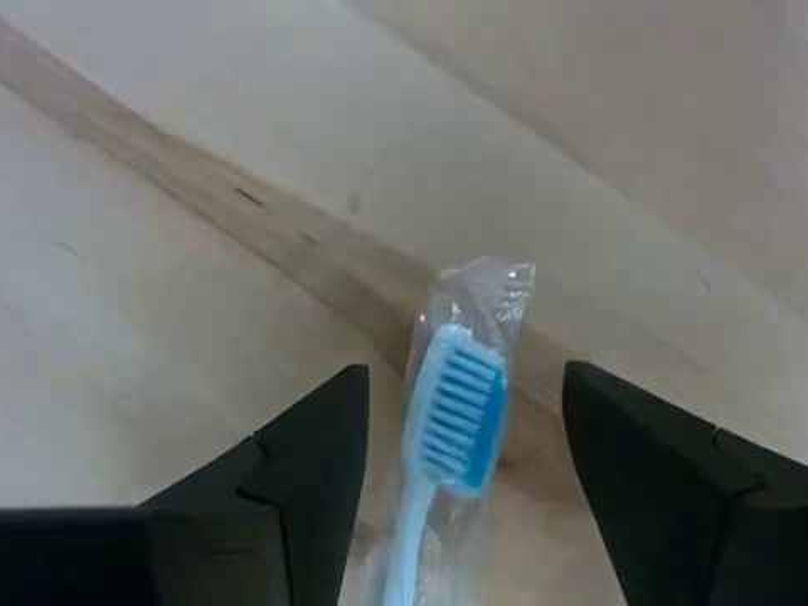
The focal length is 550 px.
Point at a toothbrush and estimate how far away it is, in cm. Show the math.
Position in the image: (451, 435)
Endpoints: (403, 461), (489, 477)
Span in pixels = √((489 − 403)² + (477 − 461)²) = 87 px
Real span ≈ 1.8 cm
Depth = focal length × real span ÷ span in pixels = 550 × 1.8 ÷ 87 = 11.4 cm
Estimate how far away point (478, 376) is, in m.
0.11
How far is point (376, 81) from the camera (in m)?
0.11
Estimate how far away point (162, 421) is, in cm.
12.2
